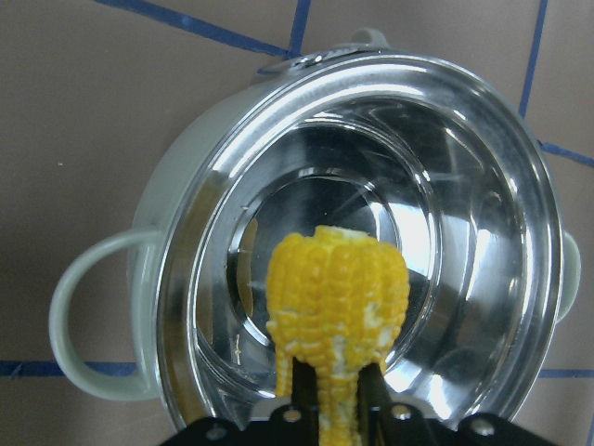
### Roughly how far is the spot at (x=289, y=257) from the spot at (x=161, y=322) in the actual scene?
2.3 inches

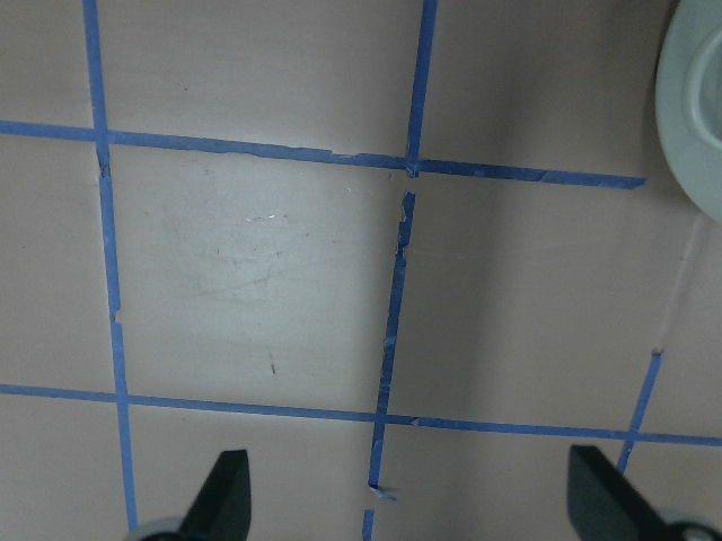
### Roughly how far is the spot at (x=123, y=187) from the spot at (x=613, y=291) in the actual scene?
16.1 inches

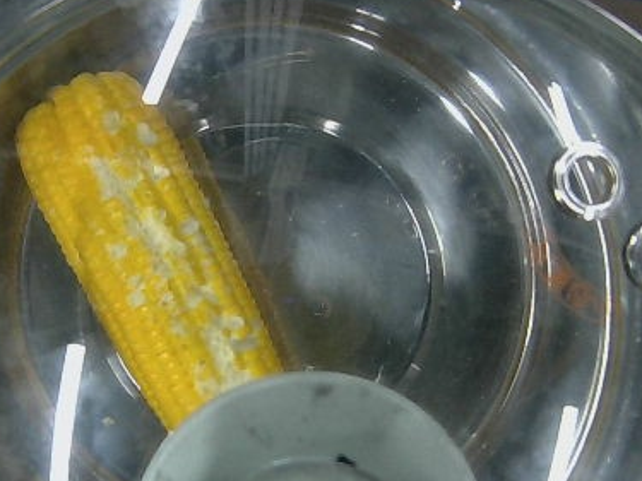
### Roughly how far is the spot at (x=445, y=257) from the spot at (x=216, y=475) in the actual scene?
5.8 inches

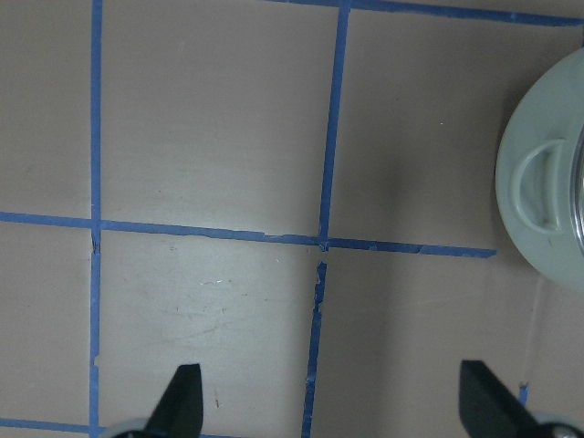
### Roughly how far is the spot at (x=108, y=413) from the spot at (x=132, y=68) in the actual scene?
14.7 inches

